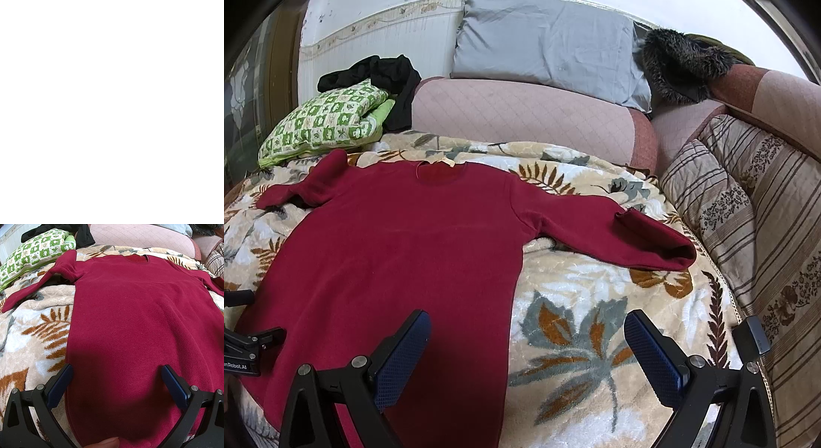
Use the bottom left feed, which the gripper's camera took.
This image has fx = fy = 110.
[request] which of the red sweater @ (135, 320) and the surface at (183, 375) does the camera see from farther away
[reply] I think the red sweater @ (135, 320).
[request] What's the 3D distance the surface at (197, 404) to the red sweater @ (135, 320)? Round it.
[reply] I'd say 12 centimetres.
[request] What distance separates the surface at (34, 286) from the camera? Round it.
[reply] About 20 centimetres.
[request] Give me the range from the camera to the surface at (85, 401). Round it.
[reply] Close to 9 centimetres.
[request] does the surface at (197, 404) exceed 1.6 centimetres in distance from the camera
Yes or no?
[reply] yes
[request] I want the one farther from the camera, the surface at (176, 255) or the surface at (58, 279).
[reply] My answer is the surface at (176, 255).
